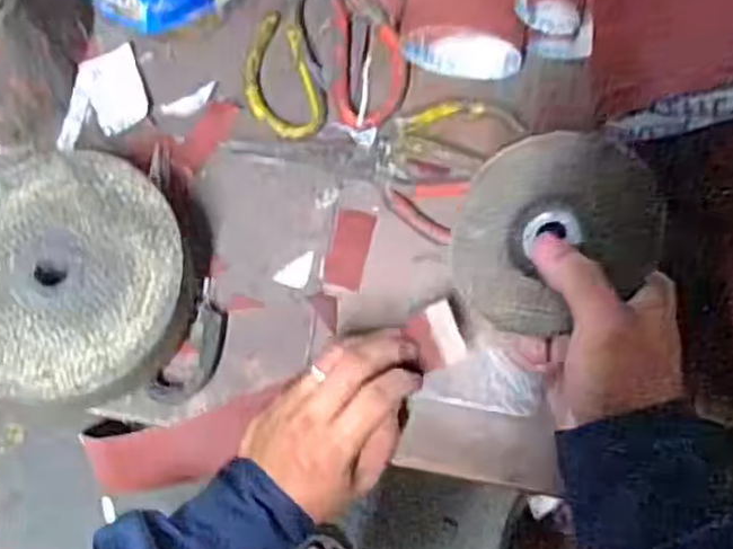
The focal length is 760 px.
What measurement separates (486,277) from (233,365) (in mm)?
184

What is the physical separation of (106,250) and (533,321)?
0.257 meters

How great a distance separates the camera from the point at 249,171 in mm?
550

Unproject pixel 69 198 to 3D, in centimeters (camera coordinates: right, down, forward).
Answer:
(-19.4, -5.0, 47.9)

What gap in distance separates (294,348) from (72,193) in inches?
7.06

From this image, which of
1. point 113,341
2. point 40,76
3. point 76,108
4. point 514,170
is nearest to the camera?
point 514,170

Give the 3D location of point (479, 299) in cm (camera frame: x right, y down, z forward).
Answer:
(5.5, 1.5, 41.4)

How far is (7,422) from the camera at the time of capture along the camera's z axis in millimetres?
1310

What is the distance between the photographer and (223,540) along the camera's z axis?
415 millimetres

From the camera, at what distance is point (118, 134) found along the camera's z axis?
0.553 metres

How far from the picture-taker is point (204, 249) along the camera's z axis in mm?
527

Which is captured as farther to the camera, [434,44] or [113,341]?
[434,44]

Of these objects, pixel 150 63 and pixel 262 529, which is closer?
pixel 262 529

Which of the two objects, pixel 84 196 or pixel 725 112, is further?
pixel 725 112

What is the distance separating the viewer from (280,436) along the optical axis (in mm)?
450

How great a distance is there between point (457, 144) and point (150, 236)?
228mm

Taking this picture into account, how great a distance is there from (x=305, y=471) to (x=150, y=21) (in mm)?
337

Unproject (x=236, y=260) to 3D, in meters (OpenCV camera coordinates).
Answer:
(-0.092, -0.009, 0.529)

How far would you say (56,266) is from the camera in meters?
0.464

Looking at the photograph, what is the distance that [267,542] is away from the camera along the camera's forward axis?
1.412 feet

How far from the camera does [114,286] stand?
458mm

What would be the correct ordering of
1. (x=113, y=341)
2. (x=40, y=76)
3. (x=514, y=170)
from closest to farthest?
(x=514, y=170) < (x=113, y=341) < (x=40, y=76)

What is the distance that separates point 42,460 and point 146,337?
1.038 metres
